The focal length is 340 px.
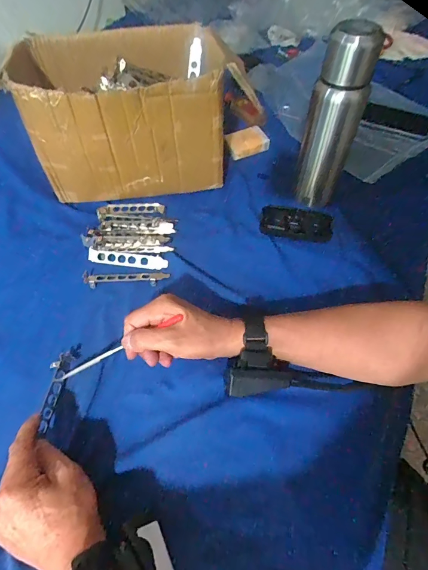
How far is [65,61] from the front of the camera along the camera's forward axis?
1.830 feet

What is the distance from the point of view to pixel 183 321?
0.360m

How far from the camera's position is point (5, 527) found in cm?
27.8

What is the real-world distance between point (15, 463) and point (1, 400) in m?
0.122

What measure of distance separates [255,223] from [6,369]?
0.405 m

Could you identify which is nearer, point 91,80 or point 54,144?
point 54,144

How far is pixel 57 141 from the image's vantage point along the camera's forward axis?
479 mm

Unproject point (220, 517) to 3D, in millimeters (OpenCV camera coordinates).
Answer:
(7, 234, 338)

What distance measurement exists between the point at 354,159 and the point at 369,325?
0.396 metres

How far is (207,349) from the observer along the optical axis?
36.6 centimetres

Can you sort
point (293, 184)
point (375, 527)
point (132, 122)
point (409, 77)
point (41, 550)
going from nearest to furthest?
point (41, 550) → point (375, 527) → point (132, 122) → point (293, 184) → point (409, 77)

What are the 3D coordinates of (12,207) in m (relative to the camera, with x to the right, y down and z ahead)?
(-0.345, -0.133, 0.575)

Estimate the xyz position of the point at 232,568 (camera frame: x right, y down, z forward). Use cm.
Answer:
(1.8, 26.6, 31.5)

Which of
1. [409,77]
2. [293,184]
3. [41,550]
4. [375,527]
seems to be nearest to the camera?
[41,550]

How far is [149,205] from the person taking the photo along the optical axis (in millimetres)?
579

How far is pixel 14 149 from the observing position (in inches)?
25.82

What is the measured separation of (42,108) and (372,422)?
0.562 meters

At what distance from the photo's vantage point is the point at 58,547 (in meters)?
0.271

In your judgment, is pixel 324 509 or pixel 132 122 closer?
pixel 324 509

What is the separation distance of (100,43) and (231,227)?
1.197 ft

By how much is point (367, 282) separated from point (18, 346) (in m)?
0.478

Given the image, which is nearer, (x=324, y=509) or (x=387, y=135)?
(x=324, y=509)

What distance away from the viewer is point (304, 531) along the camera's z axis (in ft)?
1.091
